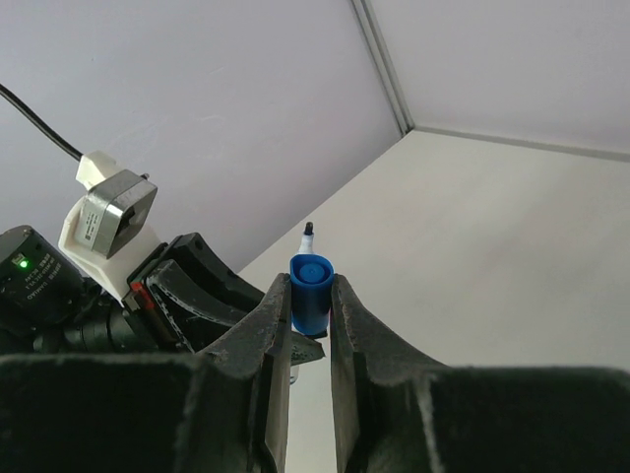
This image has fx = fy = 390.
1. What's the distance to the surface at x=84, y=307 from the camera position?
272 millimeters
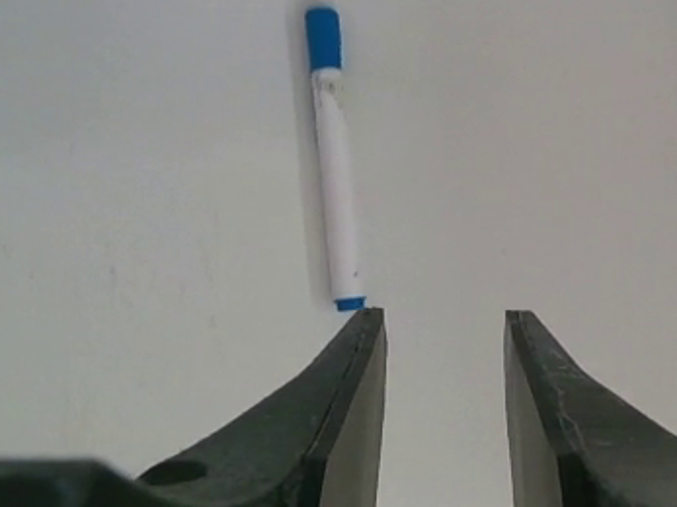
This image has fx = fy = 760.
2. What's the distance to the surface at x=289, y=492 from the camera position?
71 millimeters
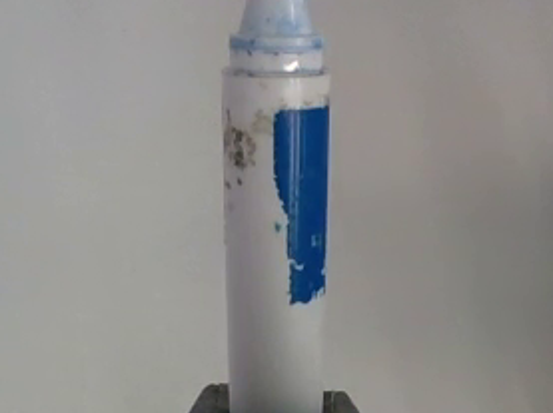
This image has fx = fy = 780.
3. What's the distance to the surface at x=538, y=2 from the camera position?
511 millimeters
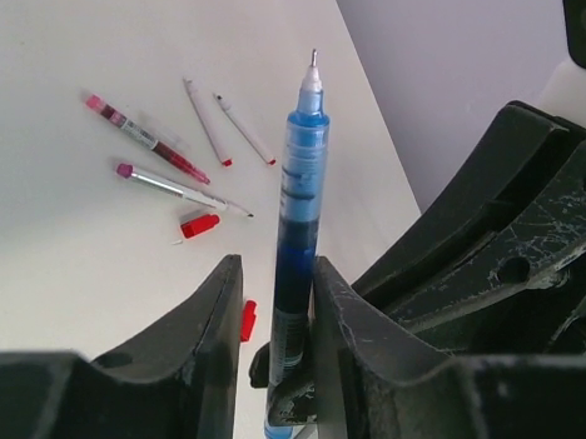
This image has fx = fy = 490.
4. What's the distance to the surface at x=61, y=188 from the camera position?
316 millimeters
